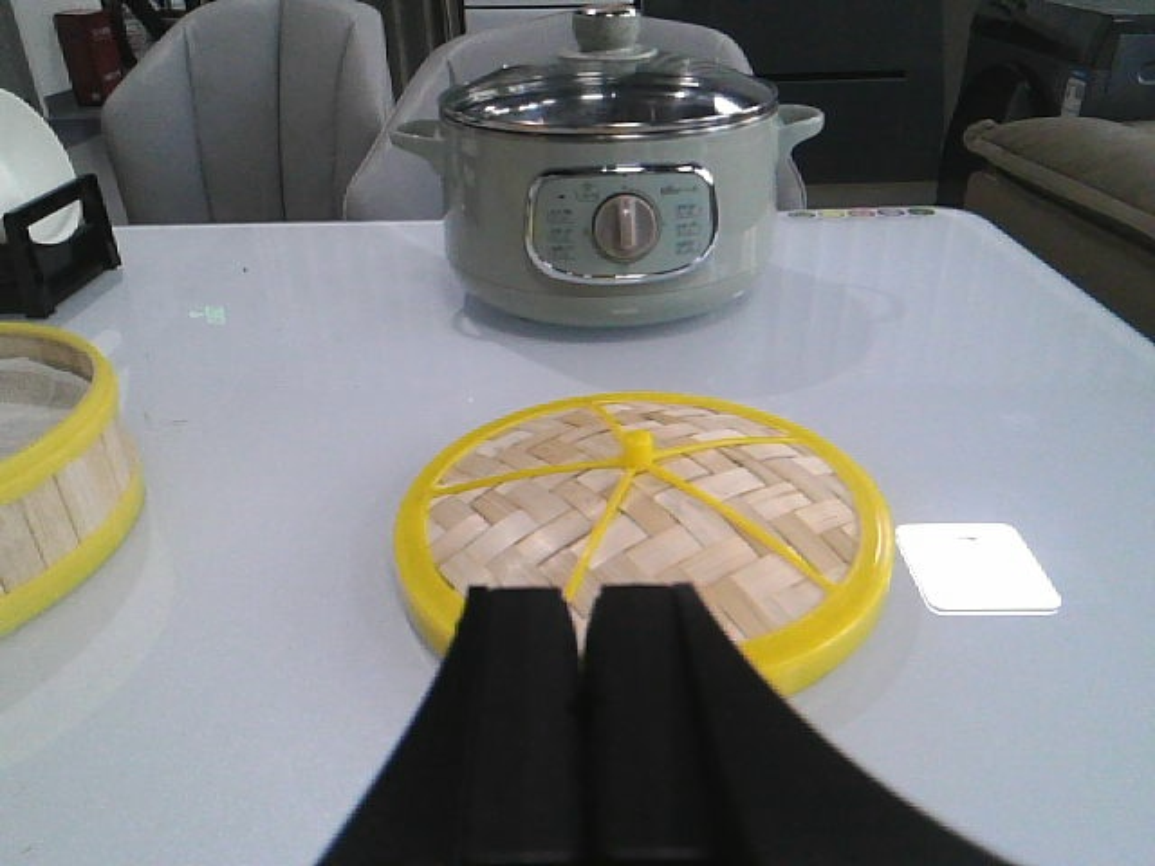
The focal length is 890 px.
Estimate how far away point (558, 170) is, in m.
0.54
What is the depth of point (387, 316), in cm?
65.8
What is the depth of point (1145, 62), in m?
1.57
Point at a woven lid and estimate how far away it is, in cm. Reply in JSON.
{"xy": [583, 495], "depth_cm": 37.9}
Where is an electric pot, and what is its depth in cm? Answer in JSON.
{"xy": [607, 172], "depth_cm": 53.7}
